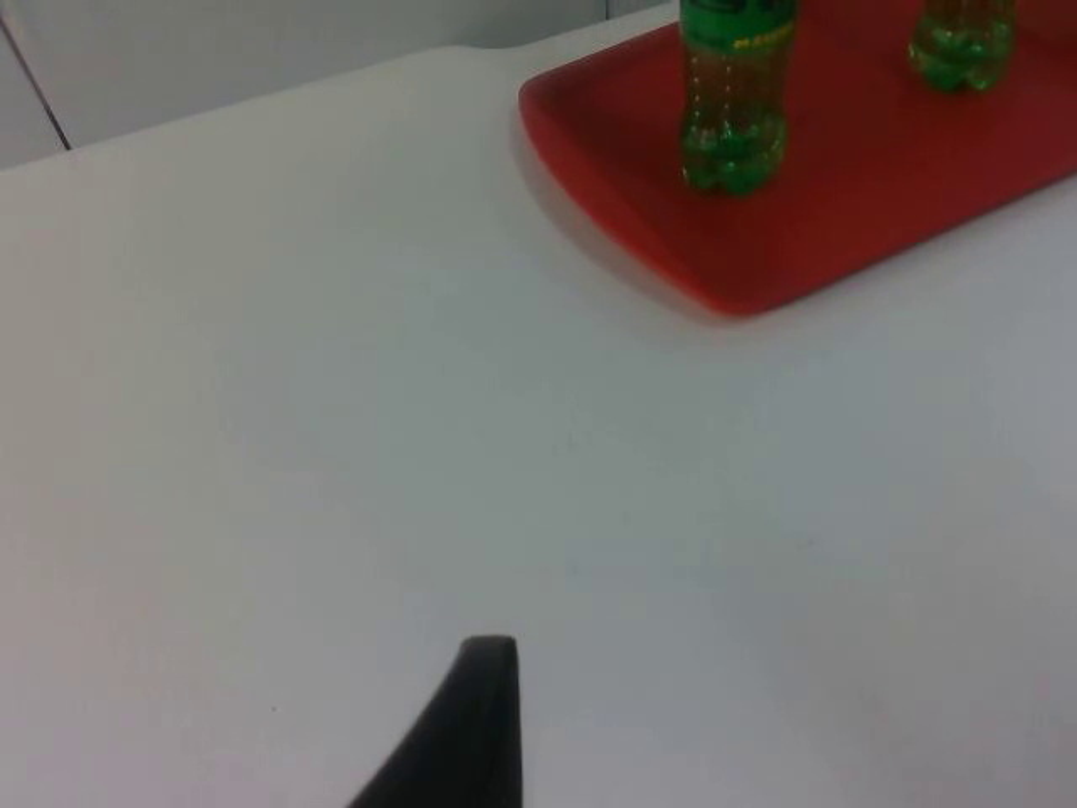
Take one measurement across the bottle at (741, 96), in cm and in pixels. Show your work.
Physical size ≈ 5.0 cm
Edge pixels: (689, 96), (781, 96)
Apparent size = 781 − 689 = 92 px
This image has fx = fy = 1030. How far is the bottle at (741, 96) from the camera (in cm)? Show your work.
Depth = focal length × physical size / apparent size = 1030 × 5.0 / 92 = 56.0 cm
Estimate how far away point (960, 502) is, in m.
0.467
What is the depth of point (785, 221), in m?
0.590
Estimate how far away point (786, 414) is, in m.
0.506
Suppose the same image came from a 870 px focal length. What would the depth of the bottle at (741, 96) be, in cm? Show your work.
Depth = focal length × physical size / apparent size = 870 × 5.0 / 92 = 47.3 cm
